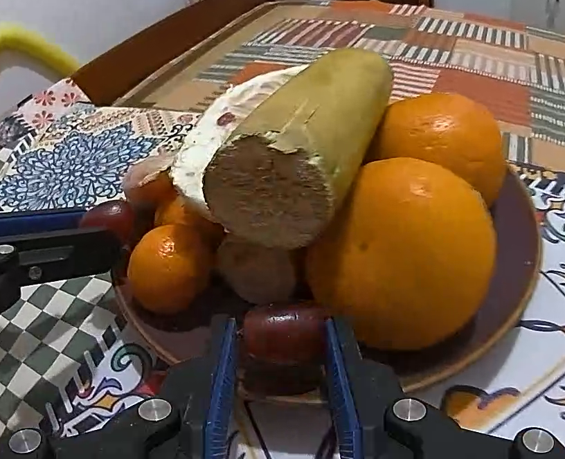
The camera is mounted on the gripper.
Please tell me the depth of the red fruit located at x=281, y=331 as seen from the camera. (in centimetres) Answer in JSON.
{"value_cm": 11.1}
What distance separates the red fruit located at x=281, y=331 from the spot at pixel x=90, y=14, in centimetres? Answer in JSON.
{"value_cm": 160.0}
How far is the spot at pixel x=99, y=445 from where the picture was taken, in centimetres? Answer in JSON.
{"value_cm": 6.4}
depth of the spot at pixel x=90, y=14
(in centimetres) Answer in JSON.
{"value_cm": 130.3}
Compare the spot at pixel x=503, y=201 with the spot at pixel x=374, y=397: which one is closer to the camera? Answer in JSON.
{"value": "spot at pixel x=374, y=397"}
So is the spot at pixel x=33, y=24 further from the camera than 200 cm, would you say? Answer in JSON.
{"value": false}
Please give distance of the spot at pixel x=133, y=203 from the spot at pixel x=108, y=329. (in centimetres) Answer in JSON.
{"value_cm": 5.9}
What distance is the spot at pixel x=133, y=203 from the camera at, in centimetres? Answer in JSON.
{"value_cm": 17.5}
